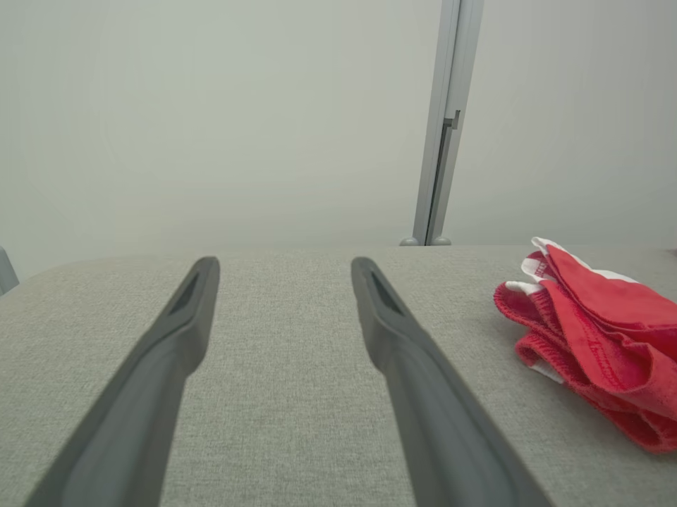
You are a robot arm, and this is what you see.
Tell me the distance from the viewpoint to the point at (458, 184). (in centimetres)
76
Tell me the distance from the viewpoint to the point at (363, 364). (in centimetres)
28
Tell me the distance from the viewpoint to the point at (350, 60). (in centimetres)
62
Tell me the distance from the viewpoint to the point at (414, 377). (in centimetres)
7
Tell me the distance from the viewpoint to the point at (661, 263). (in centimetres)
44
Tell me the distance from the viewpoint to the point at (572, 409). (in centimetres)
25
